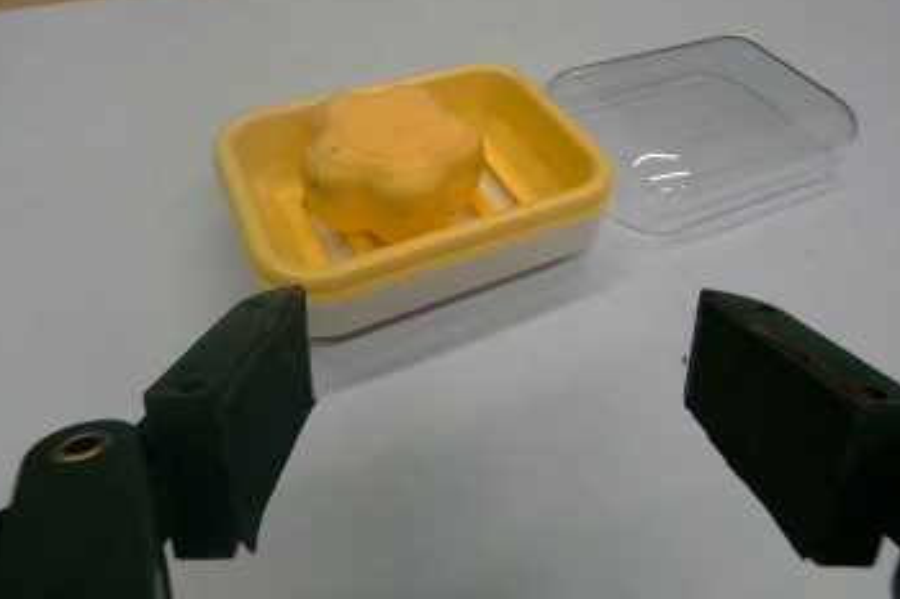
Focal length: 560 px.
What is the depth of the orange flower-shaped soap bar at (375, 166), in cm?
19.4
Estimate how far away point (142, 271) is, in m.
0.20
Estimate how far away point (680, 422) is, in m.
0.18
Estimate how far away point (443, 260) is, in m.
0.18
